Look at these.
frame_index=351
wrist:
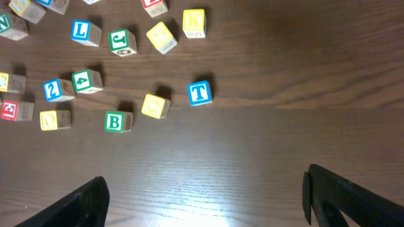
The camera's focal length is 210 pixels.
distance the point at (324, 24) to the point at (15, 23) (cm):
49.4
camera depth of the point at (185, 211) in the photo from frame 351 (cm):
32.5
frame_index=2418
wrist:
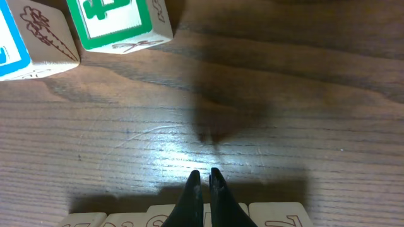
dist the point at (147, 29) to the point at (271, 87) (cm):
6.5
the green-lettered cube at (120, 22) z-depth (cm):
7.6
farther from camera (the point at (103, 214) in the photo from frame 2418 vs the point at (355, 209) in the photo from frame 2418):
point at (103, 214) in the photo from frame 2418
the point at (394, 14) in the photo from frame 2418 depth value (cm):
9.0
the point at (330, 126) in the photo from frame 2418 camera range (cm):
10.5
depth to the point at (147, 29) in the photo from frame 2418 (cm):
7.6
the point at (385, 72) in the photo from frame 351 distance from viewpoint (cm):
28.2
